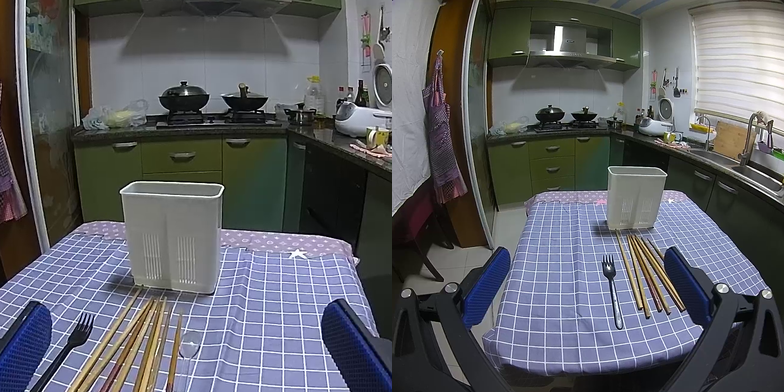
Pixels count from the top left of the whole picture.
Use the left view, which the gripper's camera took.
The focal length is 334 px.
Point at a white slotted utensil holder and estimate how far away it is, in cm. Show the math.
Location: (172, 236)
Opposite edges: (167, 288), (172, 181)
Span in the image = sqrt((172 - 167)^2 + (288 - 181)^2) = 107 px
Actual span ≈ 16.5 cm
Distance from the camera = focal length * actual span / span in the image = 334 * 16.5 / 107 = 51.5 cm
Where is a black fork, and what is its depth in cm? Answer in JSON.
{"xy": [62, 357], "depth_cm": 36.8}
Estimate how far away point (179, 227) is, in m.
0.47
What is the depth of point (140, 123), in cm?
209.7
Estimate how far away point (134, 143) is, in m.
1.88
